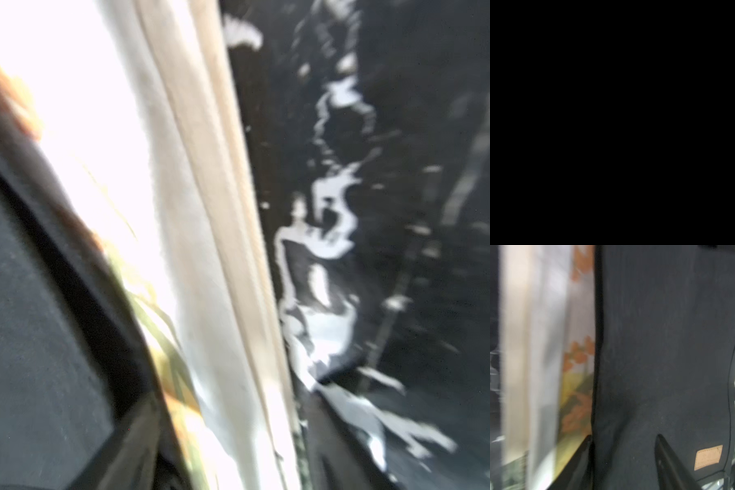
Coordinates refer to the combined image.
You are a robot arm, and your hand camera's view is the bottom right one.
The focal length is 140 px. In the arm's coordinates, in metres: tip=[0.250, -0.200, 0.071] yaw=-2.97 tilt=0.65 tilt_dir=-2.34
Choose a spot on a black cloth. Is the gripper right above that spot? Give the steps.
Black cloth: at (667, 351)
Spot straight below the gripper: (597, 411)
Offset right in the image: about 0.055 m
Offset up in the image: about 0.058 m
Image right, in the arm's axes = (cos(yaw), sin(yaw)) = (cos(-2.97), sin(-2.97)) = (-0.985, -0.171)
Image up, in the arm's axes = (-sin(yaw), cos(yaw)) = (0.171, -0.985)
Move = offset right * image right + offset up * image up = 0.055 * (-0.985, -0.171) + 0.058 * (0.171, -0.985) = (-0.044, -0.067) m
Goal = tip + move = (0.250, -0.200) + (-0.044, -0.067) = (0.206, -0.267) m
Length of the move = sqrt((-0.044)^2 + (-0.067)^2) = 0.080 m
Lined up (within 0.02 m)? 0.080 >= 0.02, so no
